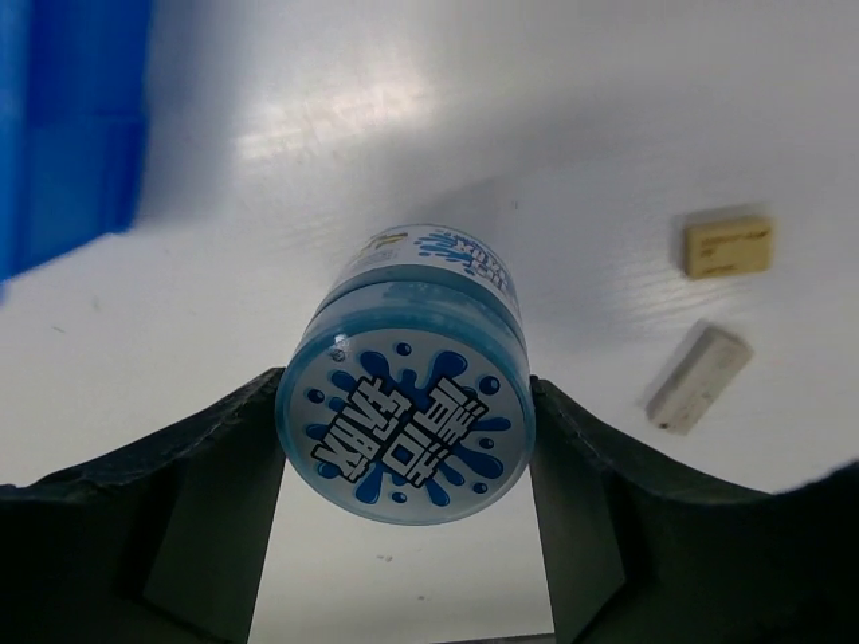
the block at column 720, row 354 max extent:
54 mm
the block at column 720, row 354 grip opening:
23 mm
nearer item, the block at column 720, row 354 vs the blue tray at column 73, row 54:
the blue tray
